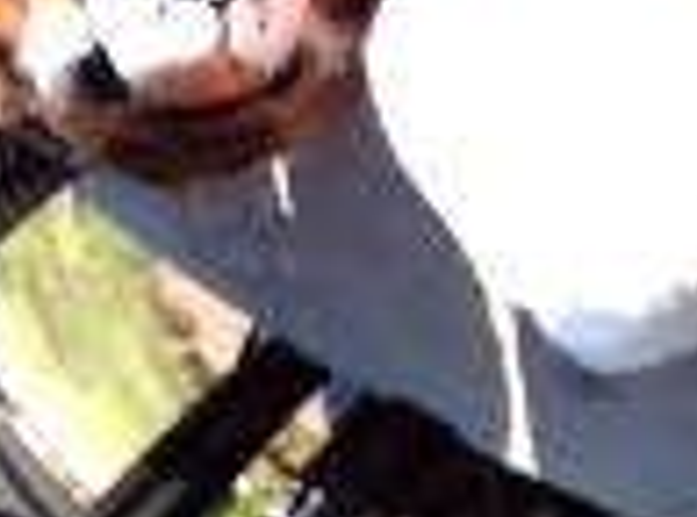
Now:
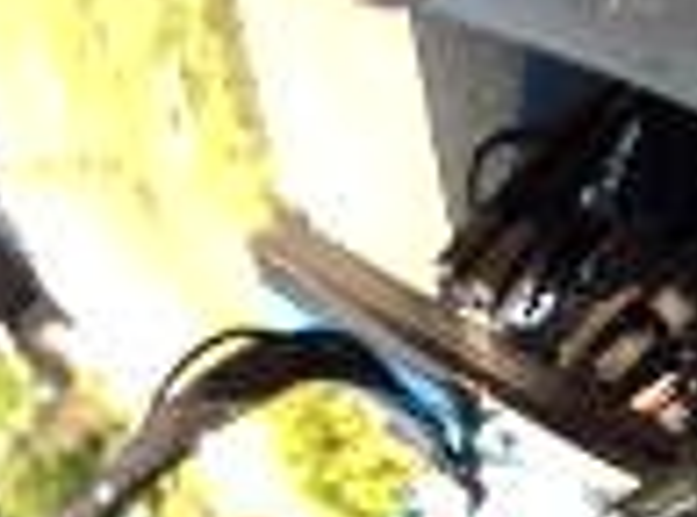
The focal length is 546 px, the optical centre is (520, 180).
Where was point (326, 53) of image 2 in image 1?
hidden
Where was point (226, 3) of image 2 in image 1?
hidden
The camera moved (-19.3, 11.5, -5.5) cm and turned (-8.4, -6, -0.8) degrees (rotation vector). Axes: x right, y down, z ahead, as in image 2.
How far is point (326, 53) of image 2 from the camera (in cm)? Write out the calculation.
Match in image 1: hidden, so can't triangulate
Depth ≈ 136.8 cm
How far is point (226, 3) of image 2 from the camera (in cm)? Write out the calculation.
Match in image 1: hidden, so can't triangulate
Depth ≈ 149.3 cm
